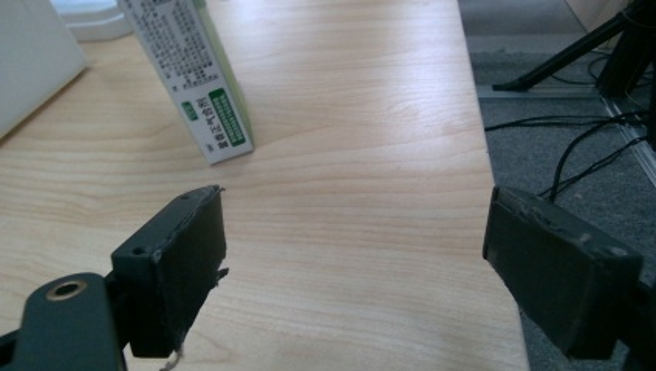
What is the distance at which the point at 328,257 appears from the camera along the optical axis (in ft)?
0.477

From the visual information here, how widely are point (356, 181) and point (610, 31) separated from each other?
1.276 meters

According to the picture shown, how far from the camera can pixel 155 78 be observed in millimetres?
280

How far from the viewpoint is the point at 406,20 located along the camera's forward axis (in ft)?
0.964

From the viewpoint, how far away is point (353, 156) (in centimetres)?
18.5

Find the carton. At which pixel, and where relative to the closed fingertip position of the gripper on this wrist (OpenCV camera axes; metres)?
[194, 78], offset (-0.071, -0.057, 0.045)

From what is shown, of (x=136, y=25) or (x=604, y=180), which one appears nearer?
(x=136, y=25)

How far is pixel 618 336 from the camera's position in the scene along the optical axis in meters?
0.062

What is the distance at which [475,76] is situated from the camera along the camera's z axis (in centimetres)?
131.6

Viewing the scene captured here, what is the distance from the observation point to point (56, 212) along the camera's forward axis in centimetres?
18.6

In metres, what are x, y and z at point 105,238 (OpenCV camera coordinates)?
(-0.111, 0.027, 0.168)

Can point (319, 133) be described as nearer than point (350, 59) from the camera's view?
Yes

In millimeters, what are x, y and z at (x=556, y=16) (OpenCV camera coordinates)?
(1082, -799, 1577)

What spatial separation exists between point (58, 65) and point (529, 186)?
1.025 meters

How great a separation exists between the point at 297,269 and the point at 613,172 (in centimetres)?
111.3

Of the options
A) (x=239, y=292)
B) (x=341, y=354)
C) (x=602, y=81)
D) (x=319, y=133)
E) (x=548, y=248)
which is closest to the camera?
(x=548, y=248)

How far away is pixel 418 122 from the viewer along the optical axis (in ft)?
0.650

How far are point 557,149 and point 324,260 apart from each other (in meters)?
1.113
